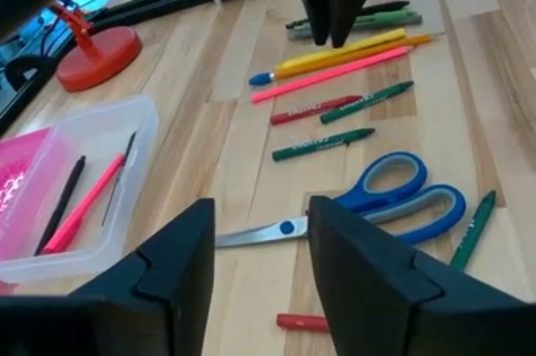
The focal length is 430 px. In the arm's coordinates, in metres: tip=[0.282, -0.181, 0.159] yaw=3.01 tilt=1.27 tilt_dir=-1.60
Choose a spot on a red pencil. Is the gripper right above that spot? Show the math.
Red pencil: at (284, 118)
Where the gripper would land: below the picture
Gap right in the picture ≈ -0.006 m
Gap up in the picture ≈ 0.265 m
Picture right, in the arm's axes = (cos(yaw), sin(yaw)) = (cos(3.01), sin(3.01)) = (-0.991, 0.131)
Picture up, in the arm's axes = (-sin(yaw), cos(yaw)) = (-0.131, -0.991)
Move = gap right * picture right + gap up * picture up = -0.006 * (-0.991, 0.131) + 0.265 * (-0.131, -0.991) = (-0.029, -0.263) m
Target = tip + move = (0.282, -0.181) + (-0.029, -0.263) = (0.253, -0.444) m
Distance to move = sqrt((-0.029)^2 + (-0.263)^2) = 0.265 m
Lined up (within 0.02 m)? 0.265 >= 0.02, so no
